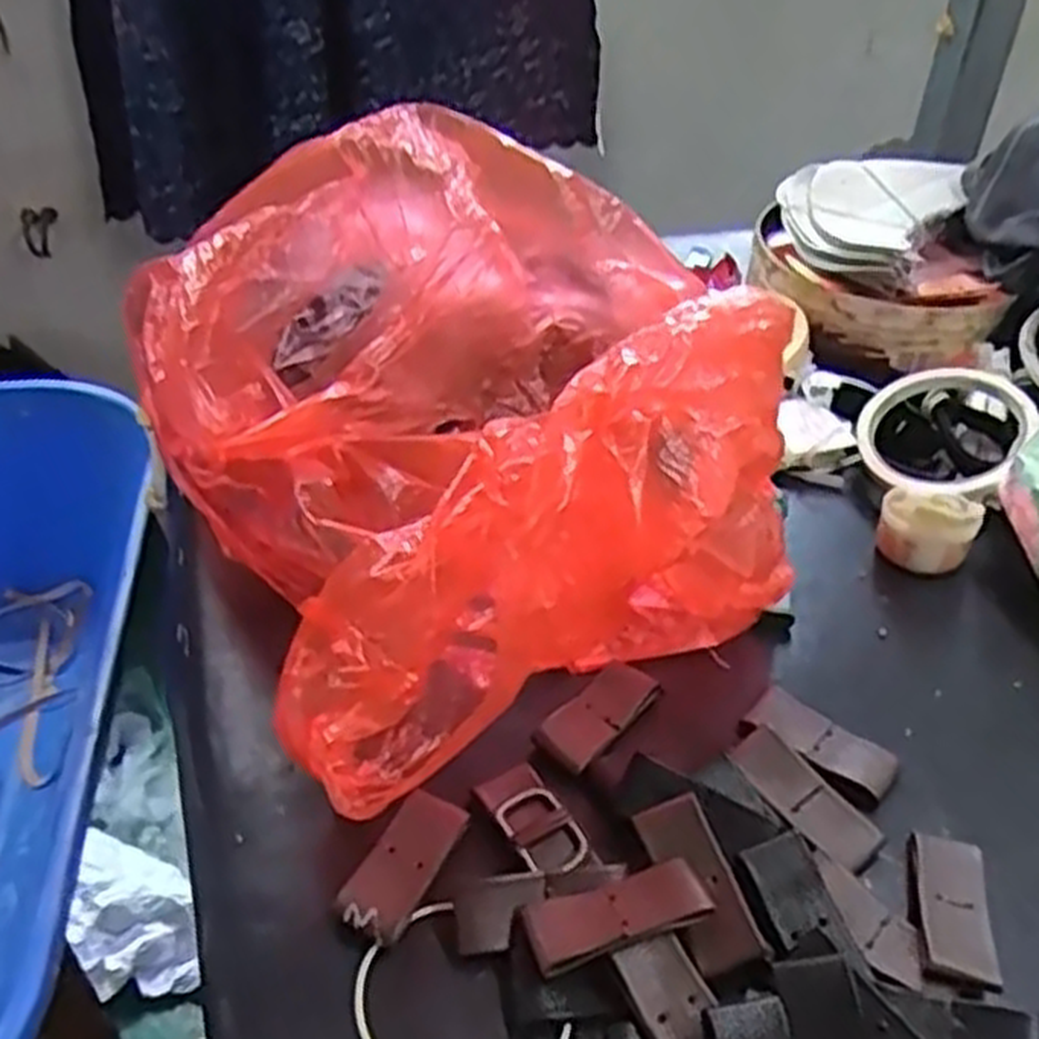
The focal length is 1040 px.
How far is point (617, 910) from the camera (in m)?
0.356
